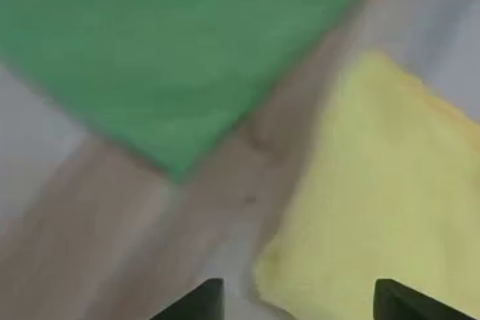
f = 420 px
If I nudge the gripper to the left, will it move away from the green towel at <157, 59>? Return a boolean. false
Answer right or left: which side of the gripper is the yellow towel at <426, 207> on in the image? right
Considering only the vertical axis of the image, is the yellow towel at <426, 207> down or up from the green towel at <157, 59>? down
